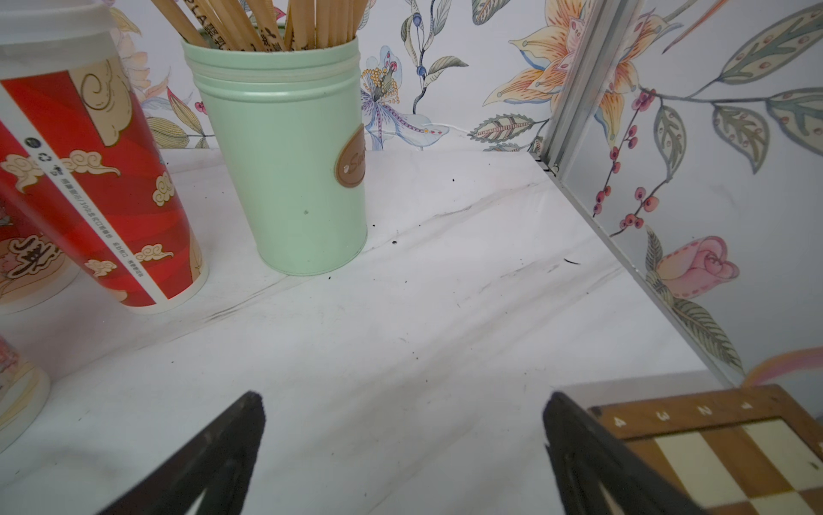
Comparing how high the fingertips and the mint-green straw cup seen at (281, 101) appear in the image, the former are lower.
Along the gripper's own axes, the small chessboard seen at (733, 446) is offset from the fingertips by 17 cm to the right, 6 cm down and 3 cm forward.
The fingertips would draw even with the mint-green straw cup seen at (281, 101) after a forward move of 12 cm.
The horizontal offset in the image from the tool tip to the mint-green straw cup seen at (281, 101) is 7 cm to the left.
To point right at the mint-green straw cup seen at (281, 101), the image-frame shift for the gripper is up.
